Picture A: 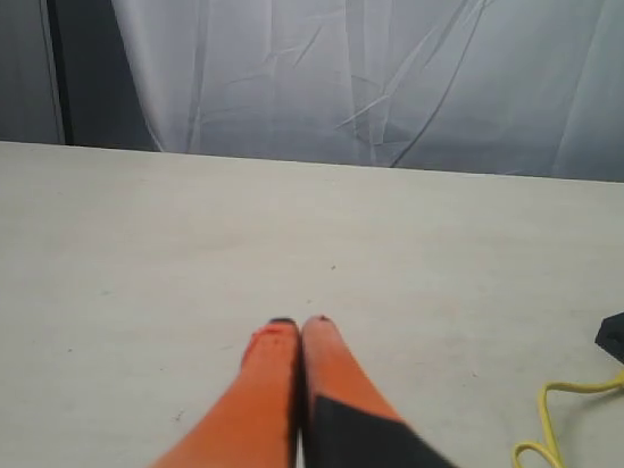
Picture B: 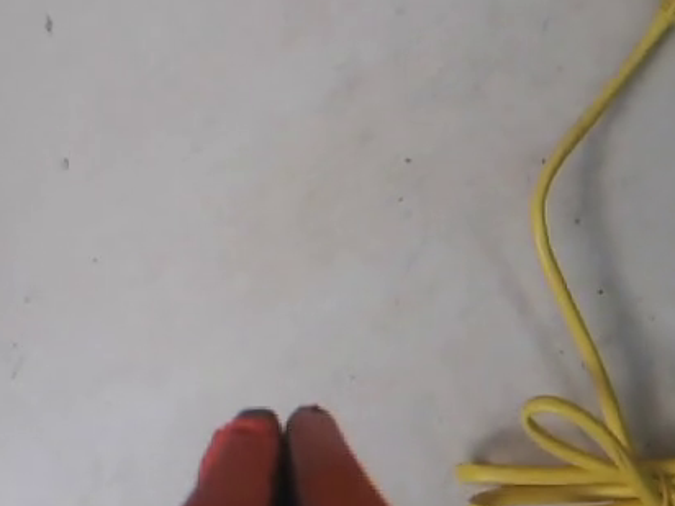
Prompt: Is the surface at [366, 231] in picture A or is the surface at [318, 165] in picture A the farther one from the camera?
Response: surface at [318, 165] in picture A

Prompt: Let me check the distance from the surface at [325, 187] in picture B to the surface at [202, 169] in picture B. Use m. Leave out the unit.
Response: 0.050

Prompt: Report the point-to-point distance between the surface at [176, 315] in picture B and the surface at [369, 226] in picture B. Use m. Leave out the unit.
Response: 0.085

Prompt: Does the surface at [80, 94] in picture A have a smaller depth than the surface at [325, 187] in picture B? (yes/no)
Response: no

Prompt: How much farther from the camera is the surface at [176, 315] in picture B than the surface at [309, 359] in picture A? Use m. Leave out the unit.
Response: 0.220

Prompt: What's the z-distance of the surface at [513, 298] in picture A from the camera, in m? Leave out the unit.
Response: 0.507

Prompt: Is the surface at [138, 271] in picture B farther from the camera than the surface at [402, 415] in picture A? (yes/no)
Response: no

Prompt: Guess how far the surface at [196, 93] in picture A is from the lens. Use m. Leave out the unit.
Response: 0.756

